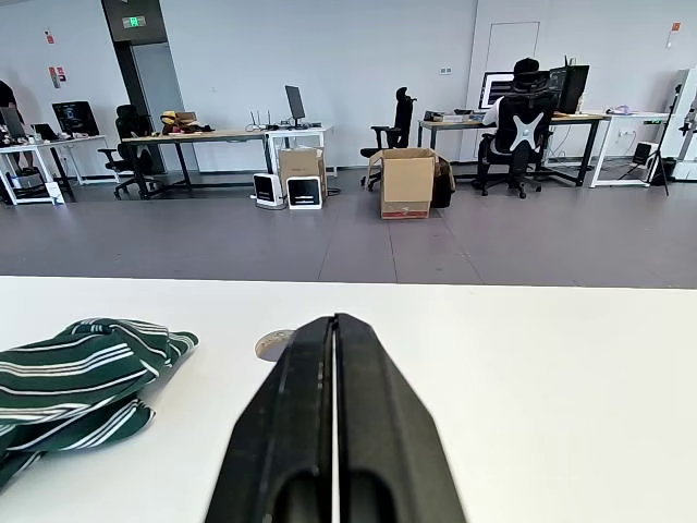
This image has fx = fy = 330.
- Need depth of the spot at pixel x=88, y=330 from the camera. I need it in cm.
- Approx. 32.5 cm.
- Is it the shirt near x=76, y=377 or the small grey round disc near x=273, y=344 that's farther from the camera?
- The small grey round disc.
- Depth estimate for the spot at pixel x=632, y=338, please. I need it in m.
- Approx. 0.356 m.
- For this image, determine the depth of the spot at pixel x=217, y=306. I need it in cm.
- Approx. 44.5 cm.
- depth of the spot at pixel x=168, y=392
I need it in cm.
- Approx. 31.7 cm.
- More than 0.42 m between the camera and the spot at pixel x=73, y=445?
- Nope.
